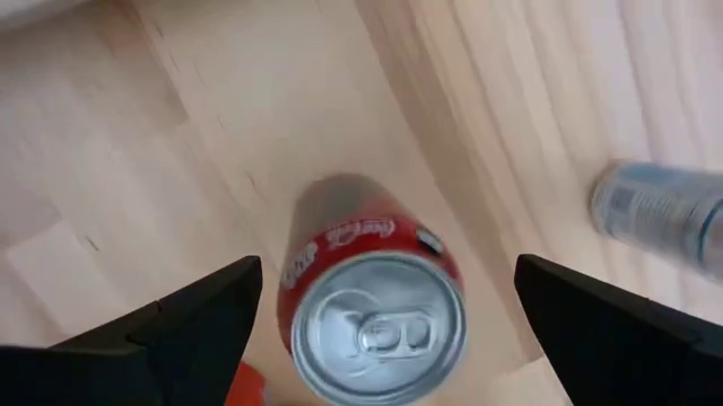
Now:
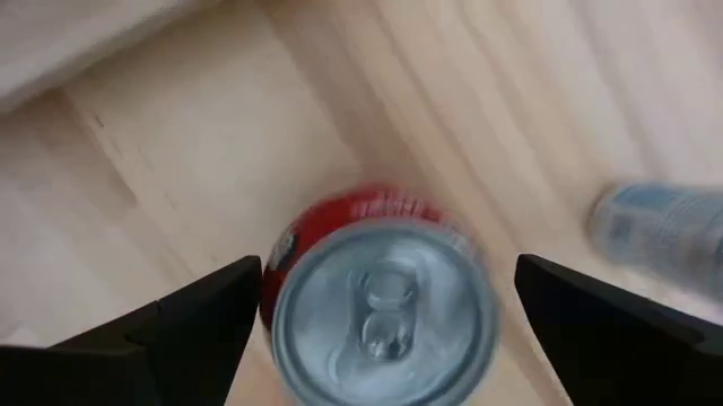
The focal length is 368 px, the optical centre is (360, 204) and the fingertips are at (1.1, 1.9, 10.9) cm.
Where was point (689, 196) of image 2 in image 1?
[682, 178]
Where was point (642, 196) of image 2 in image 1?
[641, 175]
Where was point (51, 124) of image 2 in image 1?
[112, 25]
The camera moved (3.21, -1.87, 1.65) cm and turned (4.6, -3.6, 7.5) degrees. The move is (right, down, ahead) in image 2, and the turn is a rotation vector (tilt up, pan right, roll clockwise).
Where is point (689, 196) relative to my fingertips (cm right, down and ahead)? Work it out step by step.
Match in image 1: (682, 178)
Lens distortion: small
With the camera's turn undone = (682, 178) rotated by (-4.6, 3.6, -7.5) degrees = (718, 161)
Shift in y = 161 - 196 = -35 px
Pixels from centre = 161 - 204 = -43 px
Depth = (focal length × move down - pixels from centre × move ahead) / shift = (368 × (-1.87) - (-43) × 1.65) / (-35) = (-688.16 - (-70.95)) / (-35) = -617.21 / (-35) = 17.6 cm
Right of the camera ≈ 16.0 cm
Down from the camera ≈ -0.4 cm
Offset = (right, down, depth) - fingertips = (16.0, -0.4, 17.6) - (1.1, 1.9, 10.9) = (14.9, -2.3, 6.7) cm
Would the fingertips close on that exact spot? no
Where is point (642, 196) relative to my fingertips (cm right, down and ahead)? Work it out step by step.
Match in image 1: (641, 175)
Lens distortion: small
With the camera's turn undone = (641, 175) rotated by (-4.6, 3.6, -7.5) degrees = (673, 164)
Shift in y = 164 - 196 = -32 px
Pixels from centre = 164 - 204 = -40 px
Depth = (focal length × move down - pixels from centre × move ahead) / shift = (368 × (-1.87) - (-40) × 1.65) / (-32) = (-688.16 - (-66)) / (-32) = -622.16 / (-32) = 19.4 cm
Right of the camera ≈ 15.1 cm
Down from the camera ≈ -0.4 cm
Offset = (right, down, depth) - fingertips = (15.1, -0.4, 19.4) - (1.1, 1.9, 10.9) = (14.0, -2.3, 8.5) cm
Would the fingertips close on that exact spot? no
